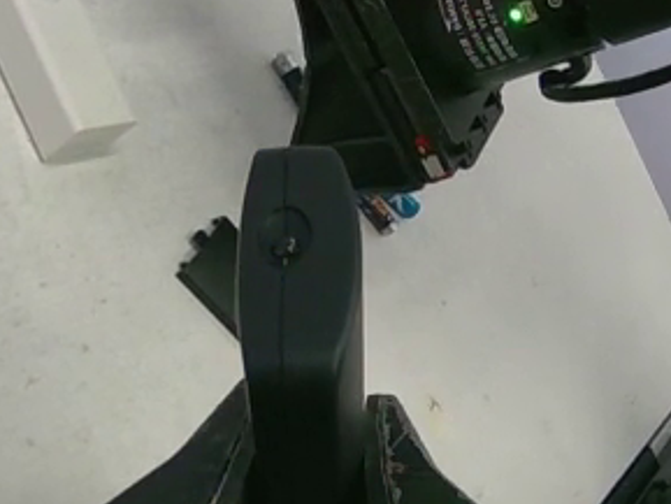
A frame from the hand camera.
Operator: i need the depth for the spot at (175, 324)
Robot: 0.342 m.
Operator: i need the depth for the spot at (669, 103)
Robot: 0.775 m.
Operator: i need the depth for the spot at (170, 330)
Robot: 0.338 m.
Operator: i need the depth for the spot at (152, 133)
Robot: 0.369 m.
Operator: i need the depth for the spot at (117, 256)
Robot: 0.334 m.
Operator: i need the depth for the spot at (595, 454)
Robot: 0.535 m.
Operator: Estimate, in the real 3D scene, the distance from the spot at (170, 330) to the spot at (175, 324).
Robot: 0.004 m.
